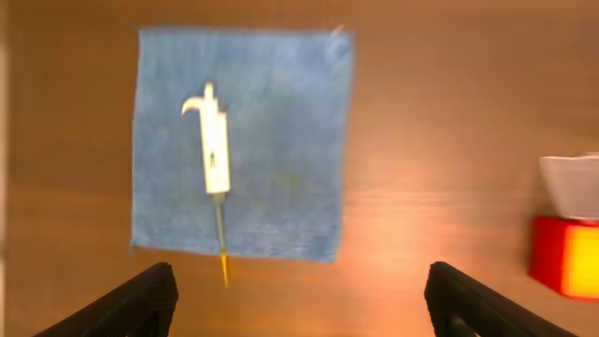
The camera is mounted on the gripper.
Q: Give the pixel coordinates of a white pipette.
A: (214, 149)
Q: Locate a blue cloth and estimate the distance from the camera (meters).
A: (280, 140), 0.405 m
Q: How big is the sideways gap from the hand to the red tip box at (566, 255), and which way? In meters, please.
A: 0.296 m to the right
